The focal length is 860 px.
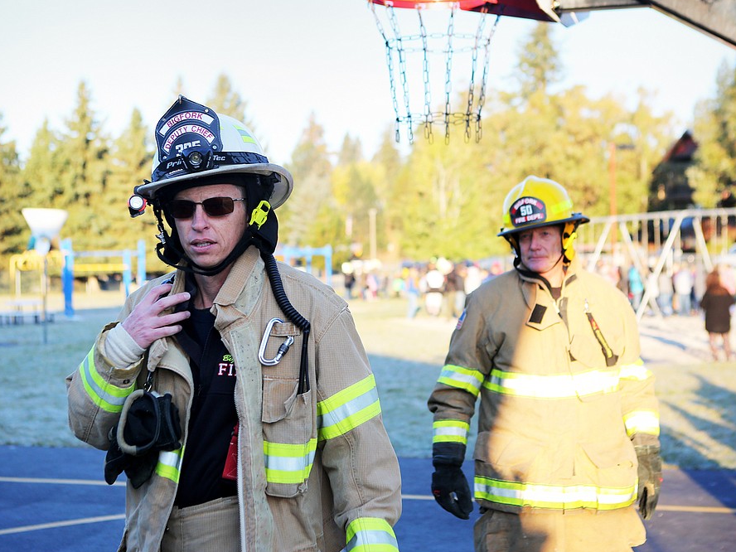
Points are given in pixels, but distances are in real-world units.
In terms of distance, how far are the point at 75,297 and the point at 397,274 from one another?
20070 mm

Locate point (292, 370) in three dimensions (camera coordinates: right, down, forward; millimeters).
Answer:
(-210, 266, 2419)

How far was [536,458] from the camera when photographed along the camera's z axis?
12.3 ft

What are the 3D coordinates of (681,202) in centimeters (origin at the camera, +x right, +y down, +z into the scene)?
(2381, -556, 6547)

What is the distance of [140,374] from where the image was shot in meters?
2.49

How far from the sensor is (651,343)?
66.6 ft

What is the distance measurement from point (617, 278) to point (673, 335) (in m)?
3.29

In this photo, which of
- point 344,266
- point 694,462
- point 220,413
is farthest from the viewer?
point 344,266

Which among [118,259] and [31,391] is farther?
[118,259]

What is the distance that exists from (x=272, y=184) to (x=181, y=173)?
337 millimetres

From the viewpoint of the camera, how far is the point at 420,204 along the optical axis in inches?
1935

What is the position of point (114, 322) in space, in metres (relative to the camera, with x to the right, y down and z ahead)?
(-0.74, 0.14, 2.54)

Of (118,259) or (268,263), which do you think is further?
(118,259)

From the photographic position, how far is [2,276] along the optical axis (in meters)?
55.3

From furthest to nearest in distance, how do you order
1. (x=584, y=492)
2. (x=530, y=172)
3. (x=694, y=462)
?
(x=530, y=172), (x=694, y=462), (x=584, y=492)

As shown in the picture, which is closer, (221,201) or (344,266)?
(221,201)

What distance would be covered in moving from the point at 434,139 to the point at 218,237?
14.1ft

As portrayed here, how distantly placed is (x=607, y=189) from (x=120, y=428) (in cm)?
5564

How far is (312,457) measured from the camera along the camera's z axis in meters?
2.42

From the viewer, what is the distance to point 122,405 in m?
2.43

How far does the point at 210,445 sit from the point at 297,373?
12.5 inches

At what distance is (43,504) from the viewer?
7.45m

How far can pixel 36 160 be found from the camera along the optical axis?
6345 centimetres
